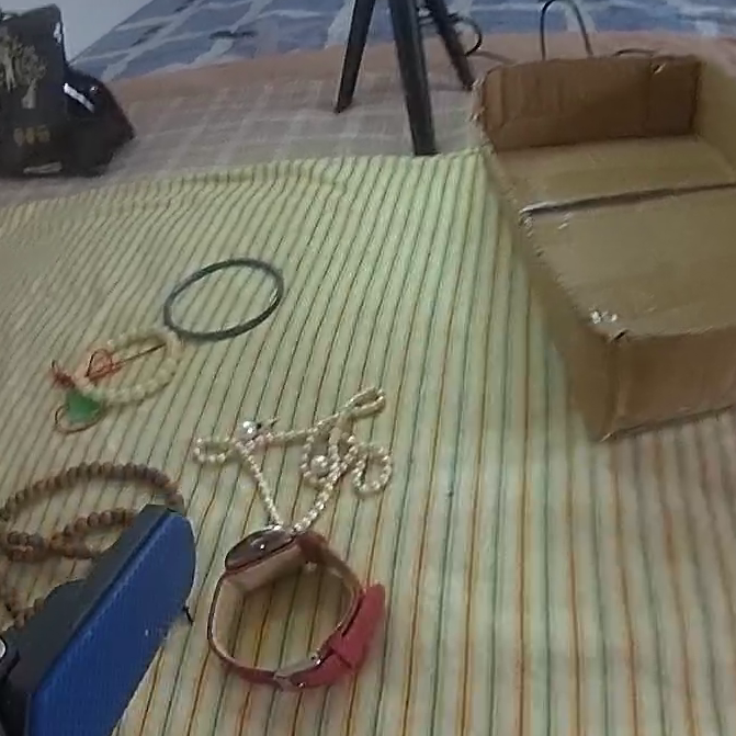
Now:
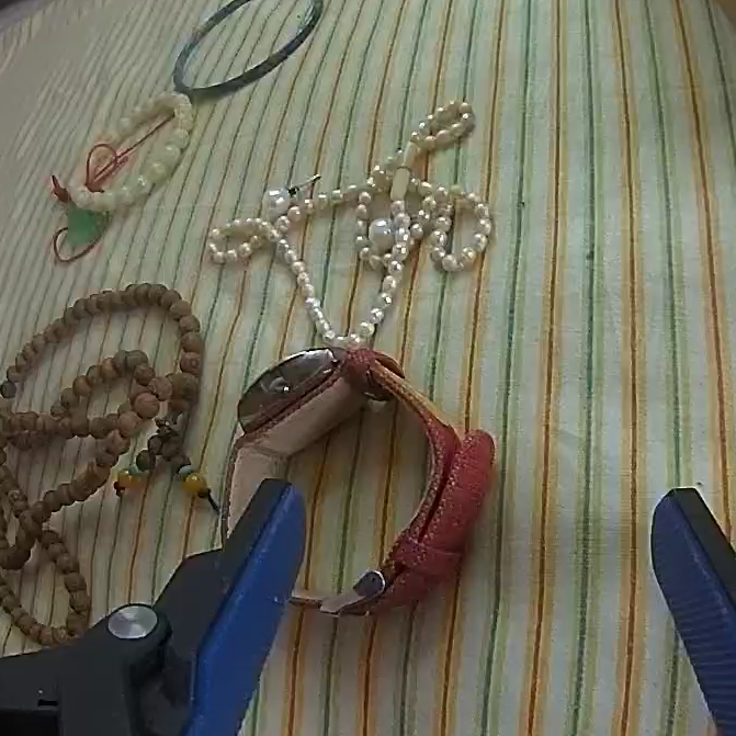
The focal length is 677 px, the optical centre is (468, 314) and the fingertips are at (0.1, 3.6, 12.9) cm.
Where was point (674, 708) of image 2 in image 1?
out of view
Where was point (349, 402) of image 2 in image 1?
[296, 561]
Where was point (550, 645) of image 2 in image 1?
[414, 713]
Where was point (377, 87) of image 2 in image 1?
[322, 365]
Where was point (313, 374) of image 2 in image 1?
[279, 540]
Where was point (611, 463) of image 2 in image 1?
[455, 611]
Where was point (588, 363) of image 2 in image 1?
[445, 555]
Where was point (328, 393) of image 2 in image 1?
[287, 552]
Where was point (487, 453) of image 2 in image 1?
[381, 598]
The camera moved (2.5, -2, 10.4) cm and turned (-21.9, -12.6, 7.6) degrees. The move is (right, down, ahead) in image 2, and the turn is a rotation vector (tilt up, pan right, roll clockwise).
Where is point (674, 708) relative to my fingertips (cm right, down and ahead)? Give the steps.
Match in image 1: out of view, so can't triangulate
Depth ≈ 11.2 cm
Right of the camera ≈ 4.0 cm
Down from the camera ≈ 7.7 cm
From the fingertips = (right, down, depth) − fingertips = (4.0, 7.7, 11.2) − (0.1, 3.6, 12.9) = (3.9, 4.1, -1.7) cm
Between the fingers? no
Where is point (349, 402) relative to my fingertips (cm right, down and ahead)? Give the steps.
Match in image 1: (296, 561)
Lens distortion: too large to triangulate
Depth ≈ 15.2 cm
Right of the camera = (x − centre x) × depth / focal length = (349 − 468) × 15.2 / 677 = -2.7 cm
Down from the camera = (y − centre y) × depth / focal length = (402 − 314) × 15.2 / 677 = 2.0 cm
From the fingertips = (right, down, depth) − fingertips = (-2.7, 2.0, 15.2) − (0.1, 3.6, 12.9) = (-2.8, -1.6, 2.3) cm
Between the fingers? no
